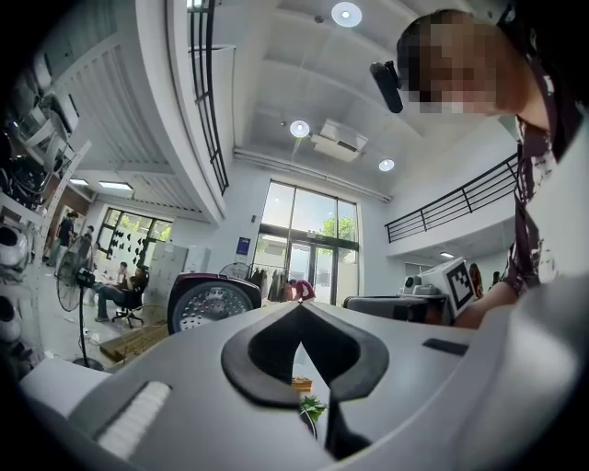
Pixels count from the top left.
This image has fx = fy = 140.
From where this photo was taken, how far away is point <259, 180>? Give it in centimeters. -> 431.8 centimeters or so.
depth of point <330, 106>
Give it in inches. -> Depth: 126.0 inches.
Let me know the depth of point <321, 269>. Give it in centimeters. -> It's roughly 438.2 centimeters from the lens.
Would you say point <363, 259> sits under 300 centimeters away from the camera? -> no
